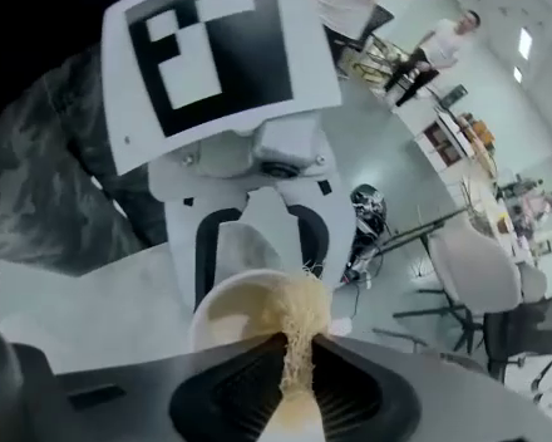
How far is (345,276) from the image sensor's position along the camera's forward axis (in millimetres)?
894

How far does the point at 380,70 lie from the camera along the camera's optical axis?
8.426ft

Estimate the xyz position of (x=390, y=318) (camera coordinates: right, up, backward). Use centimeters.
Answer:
(69.6, -59.3, -94.1)

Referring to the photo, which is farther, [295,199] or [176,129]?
[295,199]

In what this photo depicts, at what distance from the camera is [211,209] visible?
116 mm

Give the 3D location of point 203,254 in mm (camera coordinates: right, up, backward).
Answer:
(-49, -22, -124)

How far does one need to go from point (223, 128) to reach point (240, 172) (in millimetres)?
31

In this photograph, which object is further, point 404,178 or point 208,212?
point 404,178

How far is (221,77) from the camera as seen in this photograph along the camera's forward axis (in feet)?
0.214

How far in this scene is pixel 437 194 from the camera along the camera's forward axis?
1.591m

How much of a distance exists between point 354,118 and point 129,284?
80.00 inches

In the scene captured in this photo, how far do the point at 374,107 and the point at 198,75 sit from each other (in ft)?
8.342

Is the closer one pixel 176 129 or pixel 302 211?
pixel 176 129

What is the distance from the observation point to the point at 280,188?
0.115m

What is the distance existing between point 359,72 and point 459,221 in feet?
9.709

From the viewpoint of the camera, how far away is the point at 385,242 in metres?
0.941

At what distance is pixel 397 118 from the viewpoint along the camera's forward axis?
2.002 metres

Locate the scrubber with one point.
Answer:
[300, 317]
